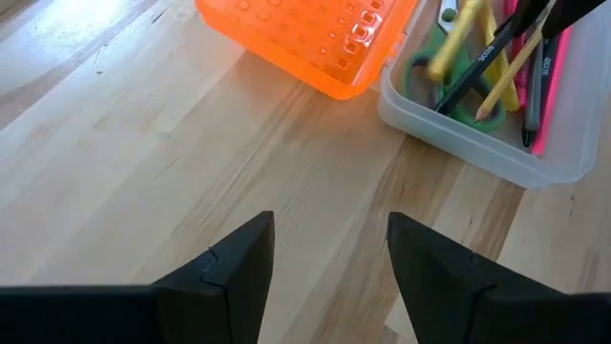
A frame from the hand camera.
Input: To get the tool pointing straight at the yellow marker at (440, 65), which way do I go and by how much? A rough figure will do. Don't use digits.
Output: Right: eighty-four millimetres; up: fifty-four millimetres.
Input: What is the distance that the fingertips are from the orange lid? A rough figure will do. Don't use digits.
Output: One hundred seventy-nine millimetres.
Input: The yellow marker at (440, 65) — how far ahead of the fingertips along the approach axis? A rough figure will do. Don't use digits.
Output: One hundred thirty-six millimetres.
